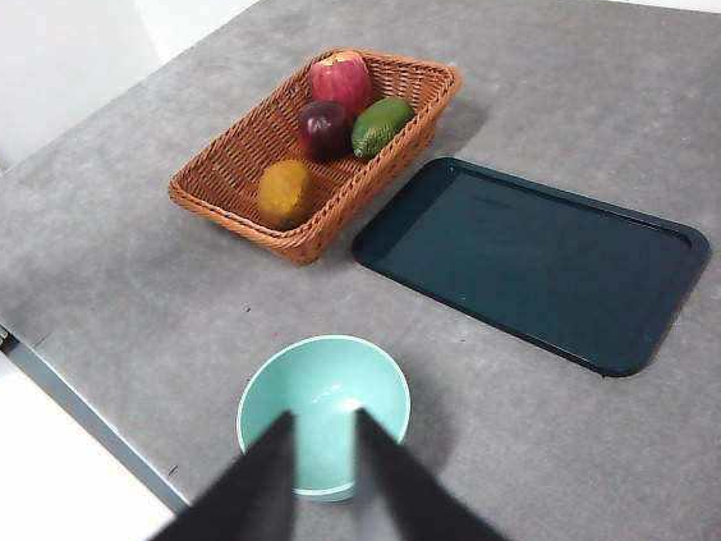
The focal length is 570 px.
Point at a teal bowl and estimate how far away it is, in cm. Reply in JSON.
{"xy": [325, 368], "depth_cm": 43.9}
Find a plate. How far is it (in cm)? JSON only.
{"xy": [536, 260], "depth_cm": 49.6}
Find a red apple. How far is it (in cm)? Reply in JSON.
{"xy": [340, 77], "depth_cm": 62.2}
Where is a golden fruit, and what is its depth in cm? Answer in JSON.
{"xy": [286, 189], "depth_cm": 55.0}
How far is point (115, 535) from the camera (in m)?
0.42
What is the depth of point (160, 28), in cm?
140.8
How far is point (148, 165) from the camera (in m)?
0.73
